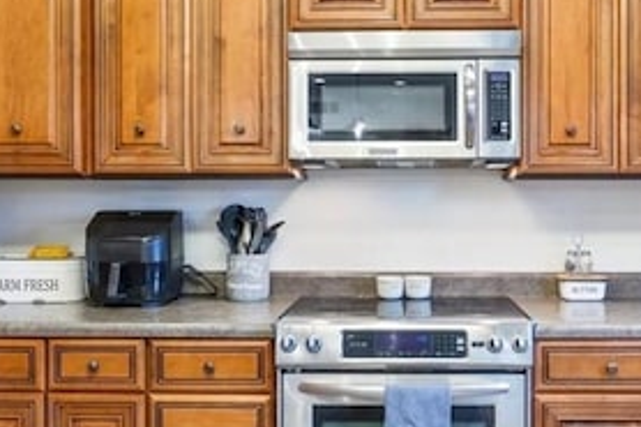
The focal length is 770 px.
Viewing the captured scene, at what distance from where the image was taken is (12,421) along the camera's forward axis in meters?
2.54

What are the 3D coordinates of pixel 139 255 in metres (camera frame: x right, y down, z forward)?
(-0.64, 0.15, 2.82)

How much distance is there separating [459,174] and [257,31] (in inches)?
38.1

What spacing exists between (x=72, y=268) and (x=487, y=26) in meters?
1.76

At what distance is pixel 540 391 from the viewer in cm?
236

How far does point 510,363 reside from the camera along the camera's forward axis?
235 centimetres

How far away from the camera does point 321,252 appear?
10.2ft

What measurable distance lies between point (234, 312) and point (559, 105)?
4.48 ft

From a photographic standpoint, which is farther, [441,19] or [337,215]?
[337,215]

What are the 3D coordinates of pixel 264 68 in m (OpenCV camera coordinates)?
(-0.20, -0.52, 2.80)

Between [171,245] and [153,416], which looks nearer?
[153,416]

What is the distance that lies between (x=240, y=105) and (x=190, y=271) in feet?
2.44

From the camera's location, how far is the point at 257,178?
120 inches

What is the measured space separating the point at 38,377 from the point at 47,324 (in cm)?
17

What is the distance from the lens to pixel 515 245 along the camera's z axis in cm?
303

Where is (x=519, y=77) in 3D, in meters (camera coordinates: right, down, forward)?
(0.70, -0.48, 2.62)

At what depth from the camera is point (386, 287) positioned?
2.93 meters

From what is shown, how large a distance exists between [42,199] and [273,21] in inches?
48.6

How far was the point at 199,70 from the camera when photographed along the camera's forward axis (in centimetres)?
283

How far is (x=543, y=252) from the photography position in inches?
119

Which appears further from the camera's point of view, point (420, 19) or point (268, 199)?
point (268, 199)
